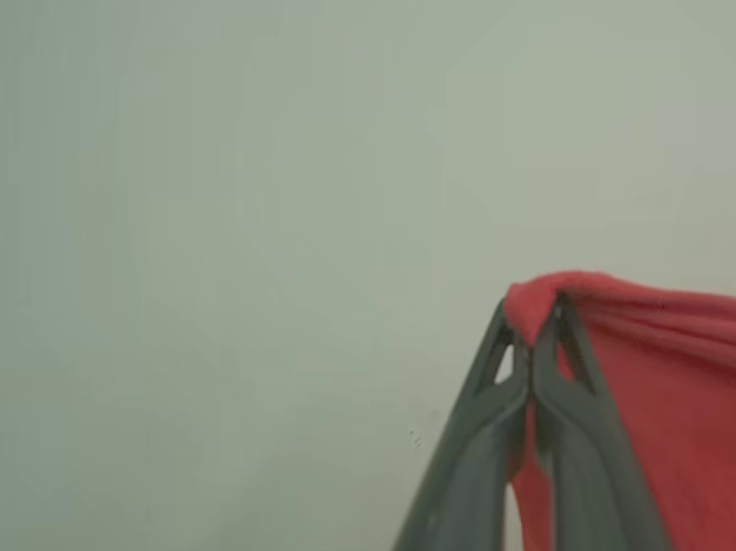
<question>Which is farther from the spot the photo was taken from, the spot at pixel [652, 94] or the spot at pixel [96, 259]? Answer in a sentence.</question>
<answer>The spot at pixel [652, 94] is the more distant one.</answer>
<question>Judging from the image, how far is the spot at pixel [135, 32] from the spot at pixel [82, 511]? Tell me briefly.</question>
<answer>roughly 23.0 cm</answer>
<question>Taking depth into account, what's the distance between the spot at pixel [155, 359] and the spot at pixel [652, 94]? Tell me briefly.</question>
<answer>Close to 33.7 cm.</answer>
<question>What distance separates the spot at pixel [304, 28] from the camera? Tell me briefly.</question>
<answer>Estimated at 35.7 cm.</answer>
<question>Estimate depth: the spot at pixel [135, 32]. Answer in a sentence.</question>
<answer>It's roughly 32.9 cm from the lens.</answer>
<question>What's the depth of the spot at pixel [82, 511] in this frame? Tell me briefly.</question>
<answer>Roughly 23.5 cm from the viewpoint.</answer>
<question>So how far is the spot at pixel [304, 28] from the spot at pixel [96, 259]? Tell me briefly.</question>
<answer>Approximately 19.0 cm.</answer>
<question>distance camera the spot at pixel [196, 423]
Tell me briefly.</question>
<answer>Looks like 23.8 cm.</answer>
